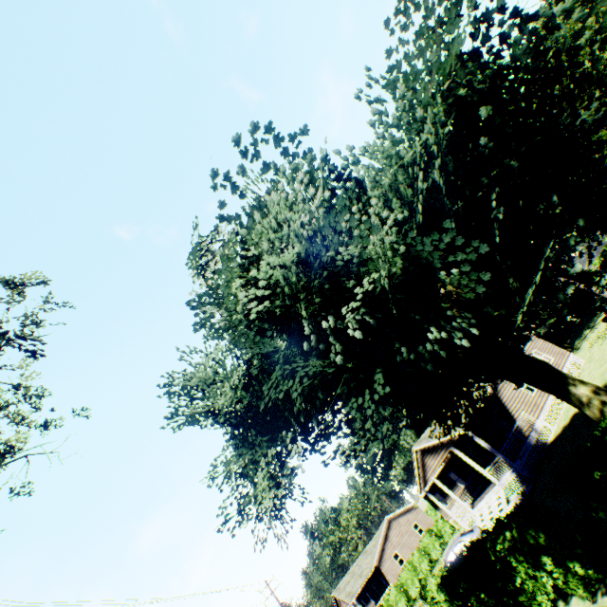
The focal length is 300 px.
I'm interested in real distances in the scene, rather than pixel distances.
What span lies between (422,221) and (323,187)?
265cm

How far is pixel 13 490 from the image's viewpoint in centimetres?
1612

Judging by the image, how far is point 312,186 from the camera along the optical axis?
26.8ft

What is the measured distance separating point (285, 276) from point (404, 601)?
39614mm

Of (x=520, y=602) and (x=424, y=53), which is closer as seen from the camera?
(x=424, y=53)

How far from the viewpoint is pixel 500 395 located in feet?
78.3

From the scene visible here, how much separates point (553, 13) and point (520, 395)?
26.3 meters

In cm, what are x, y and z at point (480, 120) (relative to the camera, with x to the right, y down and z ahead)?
(349, -360, 599)

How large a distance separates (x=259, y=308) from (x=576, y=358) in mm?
34098

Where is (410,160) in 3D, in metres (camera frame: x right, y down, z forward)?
(2.26, -3.02, 6.42)

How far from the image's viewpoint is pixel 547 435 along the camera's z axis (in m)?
22.5

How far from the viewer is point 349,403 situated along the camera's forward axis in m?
5.75

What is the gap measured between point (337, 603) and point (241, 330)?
5489 centimetres

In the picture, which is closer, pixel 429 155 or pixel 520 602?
pixel 429 155

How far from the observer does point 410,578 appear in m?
31.0

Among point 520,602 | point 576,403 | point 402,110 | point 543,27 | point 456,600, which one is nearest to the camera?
point 543,27

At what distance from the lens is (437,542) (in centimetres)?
3353

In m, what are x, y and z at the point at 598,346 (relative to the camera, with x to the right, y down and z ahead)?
(24.70, 3.61, 25.38)

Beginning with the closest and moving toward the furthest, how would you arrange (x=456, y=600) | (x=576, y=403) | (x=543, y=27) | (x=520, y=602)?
(x=543, y=27), (x=576, y=403), (x=520, y=602), (x=456, y=600)

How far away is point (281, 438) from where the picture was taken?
25.8 feet

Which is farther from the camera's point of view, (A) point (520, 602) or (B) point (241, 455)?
(A) point (520, 602)

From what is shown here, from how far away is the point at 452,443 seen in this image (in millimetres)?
22641

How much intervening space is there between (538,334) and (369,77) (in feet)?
36.7
